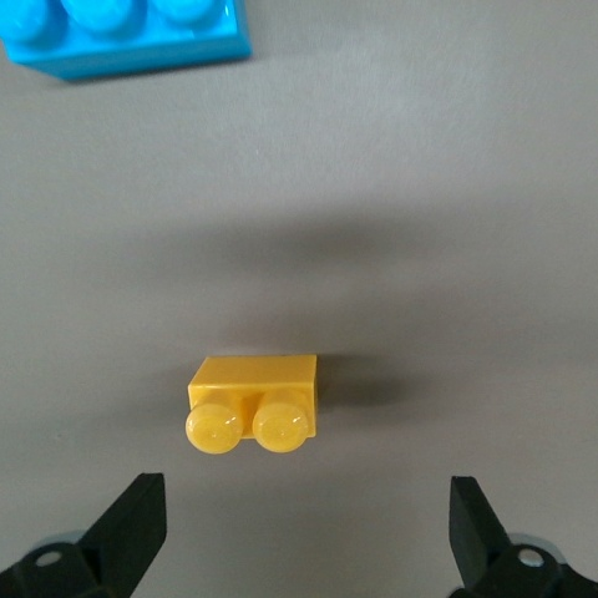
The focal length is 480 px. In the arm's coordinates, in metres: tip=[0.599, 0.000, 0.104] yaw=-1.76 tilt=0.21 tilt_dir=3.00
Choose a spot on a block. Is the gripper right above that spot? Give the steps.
Block: pixel (64, 37)
Where the gripper would land: (317, 375)
Gap right in the picture ~ -0.096 m
Gap up in the picture ~ 0.156 m
Picture right, in the arm's axes = (cos(yaw), sin(yaw)) = (cos(-1.76), sin(-1.76)) = (-0.188, -0.982)
Picture up, in the arm's axes = (-sin(yaw), cos(yaw)) = (0.982, -0.188)
Move = gap right * picture right + gap up * picture up = -0.096 * (-0.188, -0.982) + 0.156 * (0.982, -0.188) = (0.171, 0.065) m
Target = tip + move = (0.599, 0.000) + (0.171, 0.065) = (0.770, 0.065) m
Length of the move = sqrt(0.171**2 + 0.065**2) = 0.183 m
Lined up (within 0.02 m)? 0.183 >= 0.02, so no
